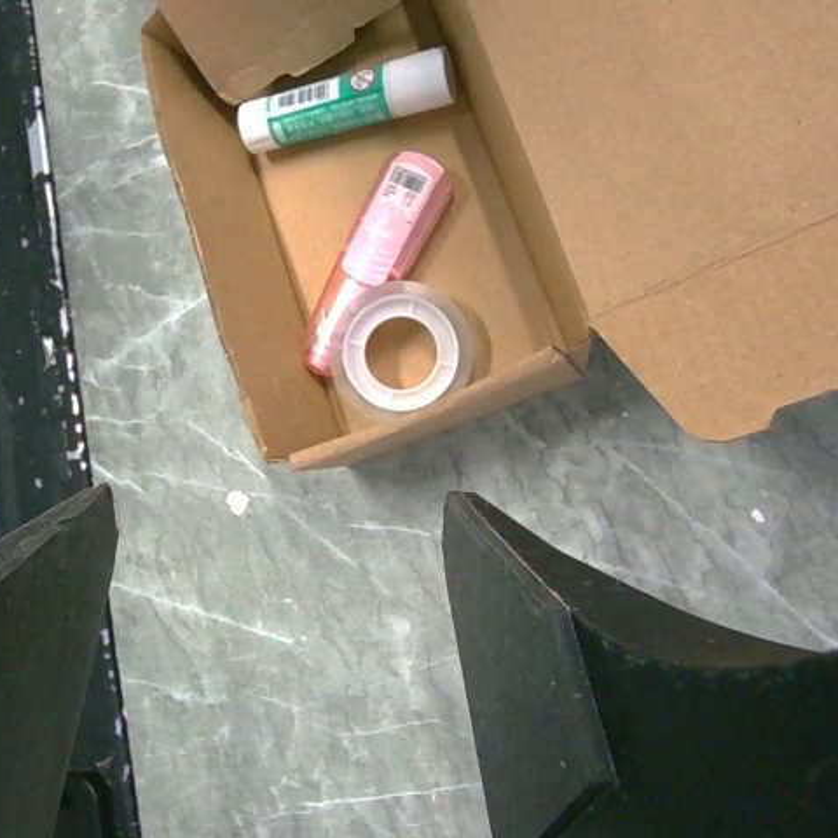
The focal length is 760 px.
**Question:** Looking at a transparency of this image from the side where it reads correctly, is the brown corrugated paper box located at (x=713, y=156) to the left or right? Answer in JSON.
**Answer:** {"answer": "right"}

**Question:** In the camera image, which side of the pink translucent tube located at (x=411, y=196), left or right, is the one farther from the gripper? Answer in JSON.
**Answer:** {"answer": "right"}

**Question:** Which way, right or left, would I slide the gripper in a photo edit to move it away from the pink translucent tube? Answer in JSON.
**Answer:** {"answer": "left"}

